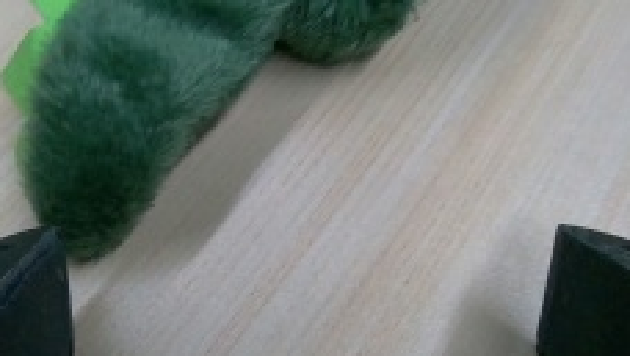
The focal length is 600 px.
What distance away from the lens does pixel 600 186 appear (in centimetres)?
12.4

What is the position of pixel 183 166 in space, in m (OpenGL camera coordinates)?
(-0.026, 0.002, -0.118)

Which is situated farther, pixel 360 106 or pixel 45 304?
pixel 360 106

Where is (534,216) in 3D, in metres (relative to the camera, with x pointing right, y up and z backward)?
(0.042, -0.008, -0.119)

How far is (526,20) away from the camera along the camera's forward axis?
14.5cm

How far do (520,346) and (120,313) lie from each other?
0.070 meters

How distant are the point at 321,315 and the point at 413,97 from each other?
2.06 inches

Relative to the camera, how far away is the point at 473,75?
5.33 inches

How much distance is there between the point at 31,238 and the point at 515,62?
107 mm

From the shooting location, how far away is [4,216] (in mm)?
109

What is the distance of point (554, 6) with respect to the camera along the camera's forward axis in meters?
0.148

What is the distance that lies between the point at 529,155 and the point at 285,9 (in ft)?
0.186

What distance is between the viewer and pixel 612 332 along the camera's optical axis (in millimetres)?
80

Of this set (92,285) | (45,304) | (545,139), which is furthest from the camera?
(545,139)

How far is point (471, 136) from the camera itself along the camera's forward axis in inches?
5.01

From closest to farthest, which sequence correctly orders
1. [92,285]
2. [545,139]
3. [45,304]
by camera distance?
[45,304] → [92,285] → [545,139]

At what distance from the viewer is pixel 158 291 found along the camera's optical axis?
0.104m

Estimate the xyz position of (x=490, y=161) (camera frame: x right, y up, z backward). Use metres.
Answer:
(0.035, 0.003, -0.124)

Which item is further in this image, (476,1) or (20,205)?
(476,1)

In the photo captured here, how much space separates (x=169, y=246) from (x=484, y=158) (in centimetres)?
6.5

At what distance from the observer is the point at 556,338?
0.093 m

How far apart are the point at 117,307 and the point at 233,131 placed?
1.68 inches

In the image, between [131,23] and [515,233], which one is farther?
[515,233]
